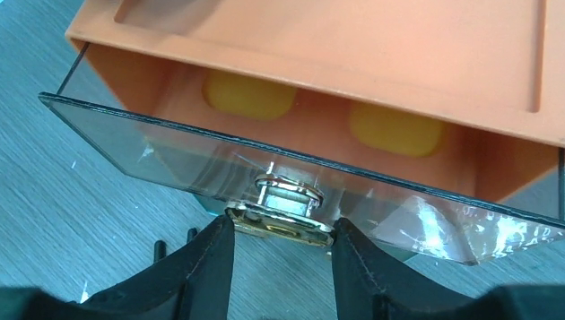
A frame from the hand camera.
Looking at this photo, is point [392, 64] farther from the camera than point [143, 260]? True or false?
False.

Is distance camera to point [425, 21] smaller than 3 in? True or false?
False.

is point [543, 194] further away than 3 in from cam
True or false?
True.

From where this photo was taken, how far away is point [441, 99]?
About 4.4 in.

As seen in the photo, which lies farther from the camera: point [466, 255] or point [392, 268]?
Point [466, 255].

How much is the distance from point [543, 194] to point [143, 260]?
About 11.2 in.

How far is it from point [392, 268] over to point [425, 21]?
About 3.2 in.

